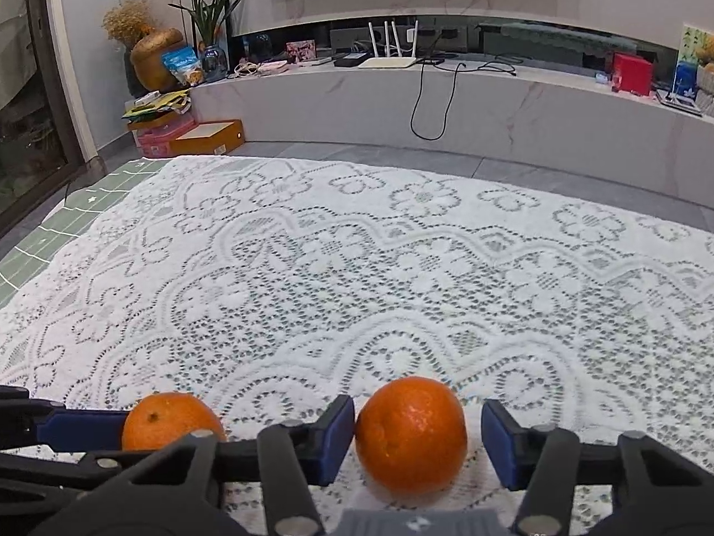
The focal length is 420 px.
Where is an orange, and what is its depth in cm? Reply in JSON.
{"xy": [411, 440], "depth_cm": 12.7}
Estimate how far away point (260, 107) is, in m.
1.53
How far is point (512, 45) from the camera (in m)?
1.31
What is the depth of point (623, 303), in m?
0.24
